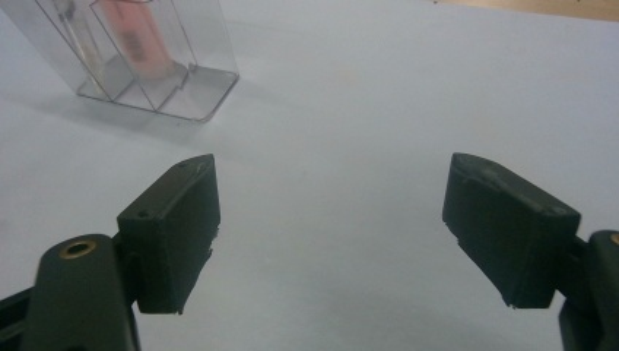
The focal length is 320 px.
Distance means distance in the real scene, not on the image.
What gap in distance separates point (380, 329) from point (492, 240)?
8.5 centimetres

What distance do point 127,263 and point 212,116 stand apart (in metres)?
0.179

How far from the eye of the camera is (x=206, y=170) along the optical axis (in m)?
0.090

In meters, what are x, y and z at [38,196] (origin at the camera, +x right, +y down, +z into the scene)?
(-0.172, 0.014, 0.201)

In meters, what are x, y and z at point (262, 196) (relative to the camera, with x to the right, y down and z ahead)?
(-0.028, 0.013, 0.190)

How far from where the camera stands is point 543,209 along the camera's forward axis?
0.068 meters

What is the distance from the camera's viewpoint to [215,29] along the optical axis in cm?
21.2

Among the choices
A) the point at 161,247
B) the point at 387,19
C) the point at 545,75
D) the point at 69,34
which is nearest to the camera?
the point at 161,247

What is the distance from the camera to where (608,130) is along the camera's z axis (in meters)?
0.200

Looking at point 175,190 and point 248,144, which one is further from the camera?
point 248,144

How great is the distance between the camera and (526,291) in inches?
2.92

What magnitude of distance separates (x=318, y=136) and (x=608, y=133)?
0.182m

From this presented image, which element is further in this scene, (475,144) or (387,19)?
(387,19)

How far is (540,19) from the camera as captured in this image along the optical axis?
27.7 cm

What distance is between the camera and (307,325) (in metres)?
0.148

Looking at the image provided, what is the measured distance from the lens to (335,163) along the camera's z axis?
201 millimetres

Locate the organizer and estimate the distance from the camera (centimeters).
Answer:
(137, 59), 19.3 centimeters
